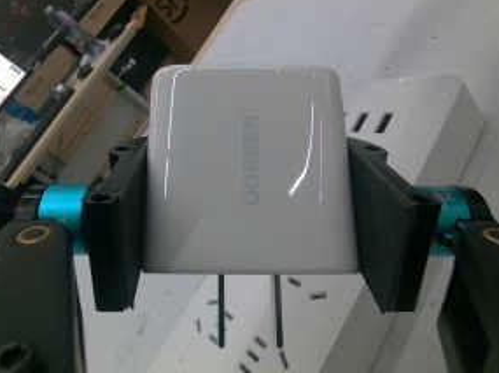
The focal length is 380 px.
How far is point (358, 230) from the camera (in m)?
0.077
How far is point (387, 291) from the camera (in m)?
0.065
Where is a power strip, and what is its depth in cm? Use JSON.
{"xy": [415, 114], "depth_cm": 17.5}
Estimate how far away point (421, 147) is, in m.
0.163
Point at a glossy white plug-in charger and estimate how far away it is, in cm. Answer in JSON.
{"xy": [249, 207], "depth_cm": 7.5}
